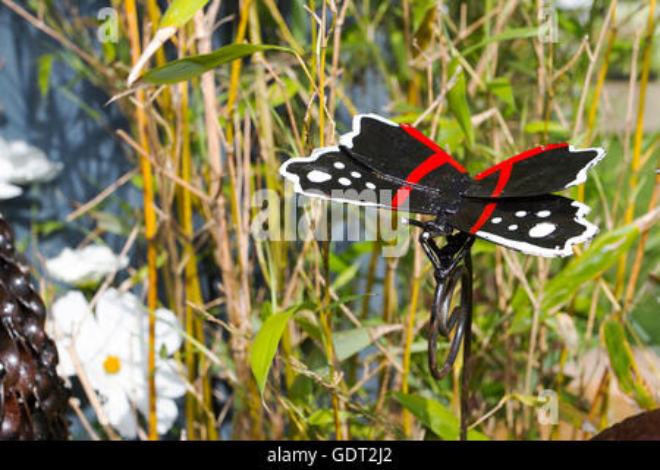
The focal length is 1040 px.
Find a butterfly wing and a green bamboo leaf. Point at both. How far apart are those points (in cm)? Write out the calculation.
Butterfly wing: pixel (355, 182), depth ≈ 61.8 cm
Green bamboo leaf: pixel (203, 63), depth ≈ 66.1 cm
Gap across the image ≈ 12.3 cm
Depth gap = 66.1 − 61.8 = 4.3 cm
Straight-line distance = √(gap across the image² + depth gap²) = √(12.3² + 4.3²) = 13.0 cm
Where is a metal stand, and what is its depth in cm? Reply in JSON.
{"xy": [440, 312], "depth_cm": 60.4}
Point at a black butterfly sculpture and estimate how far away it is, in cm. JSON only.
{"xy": [453, 203], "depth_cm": 61.9}
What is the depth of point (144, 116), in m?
0.854
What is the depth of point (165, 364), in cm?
98.5
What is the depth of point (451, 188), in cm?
63.2
